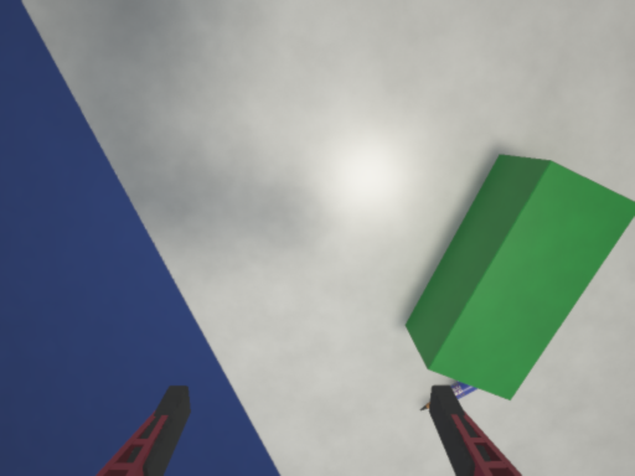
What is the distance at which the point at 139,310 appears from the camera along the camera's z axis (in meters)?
1.22

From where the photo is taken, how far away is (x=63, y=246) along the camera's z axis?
1.15 meters

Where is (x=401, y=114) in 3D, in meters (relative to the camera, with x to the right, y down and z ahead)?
(0.075, -0.110, 0.336)

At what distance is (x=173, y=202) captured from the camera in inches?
13.84

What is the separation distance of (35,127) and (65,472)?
4.047ft

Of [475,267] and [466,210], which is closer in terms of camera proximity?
[475,267]

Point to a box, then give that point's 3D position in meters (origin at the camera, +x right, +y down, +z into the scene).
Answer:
(515,272), at (0.156, 0.027, 0.297)

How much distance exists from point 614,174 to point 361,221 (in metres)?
0.24

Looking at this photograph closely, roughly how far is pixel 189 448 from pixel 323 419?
1204 millimetres

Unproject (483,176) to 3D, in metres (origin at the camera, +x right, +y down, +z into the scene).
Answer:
(0.156, -0.058, 0.354)

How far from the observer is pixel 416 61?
1.065ft

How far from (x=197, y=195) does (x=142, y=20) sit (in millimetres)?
149

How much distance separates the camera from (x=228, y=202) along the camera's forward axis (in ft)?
1.16

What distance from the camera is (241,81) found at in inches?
12.78

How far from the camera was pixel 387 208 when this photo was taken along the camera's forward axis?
35.9cm

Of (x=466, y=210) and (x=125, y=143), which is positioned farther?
(x=466, y=210)

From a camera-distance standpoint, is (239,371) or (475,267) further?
(239,371)

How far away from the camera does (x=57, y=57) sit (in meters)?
0.32
